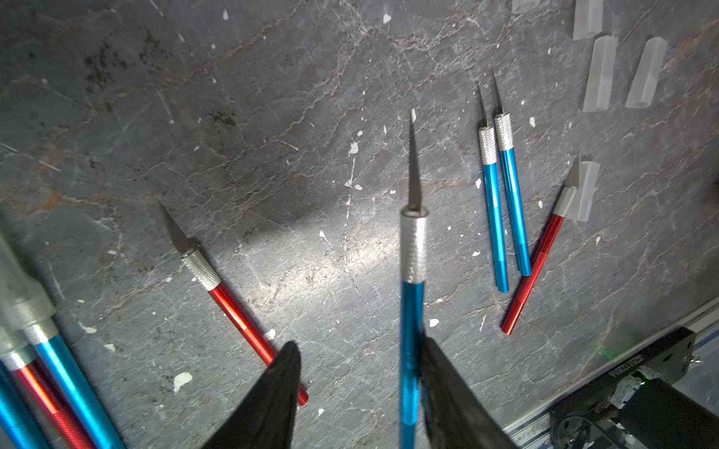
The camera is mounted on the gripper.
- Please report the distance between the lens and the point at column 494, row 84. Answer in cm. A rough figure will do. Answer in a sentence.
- In this image, the depth of the point at column 494, row 84 is roughly 15 cm.
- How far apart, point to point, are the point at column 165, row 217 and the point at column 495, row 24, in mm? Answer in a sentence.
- The point at column 165, row 217 and the point at column 495, row 24 sit about 193 mm from each other.
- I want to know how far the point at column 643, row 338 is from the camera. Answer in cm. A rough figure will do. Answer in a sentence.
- Measured from the camera, the point at column 643, row 338 is 27 cm away.
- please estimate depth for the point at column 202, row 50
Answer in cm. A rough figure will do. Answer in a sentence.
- The camera is separated from the point at column 202, row 50 by 11 cm.
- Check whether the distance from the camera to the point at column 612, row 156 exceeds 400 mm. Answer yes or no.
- No
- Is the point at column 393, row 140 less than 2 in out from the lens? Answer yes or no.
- No
